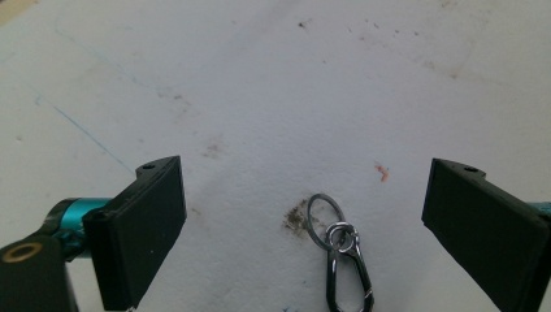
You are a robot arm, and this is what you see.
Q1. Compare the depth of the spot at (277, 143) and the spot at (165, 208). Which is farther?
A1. The spot at (277, 143).

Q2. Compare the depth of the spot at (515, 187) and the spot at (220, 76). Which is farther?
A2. The spot at (220, 76).

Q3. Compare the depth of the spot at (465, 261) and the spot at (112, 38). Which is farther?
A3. The spot at (112, 38).

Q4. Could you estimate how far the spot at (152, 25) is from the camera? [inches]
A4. About 9.8 in.

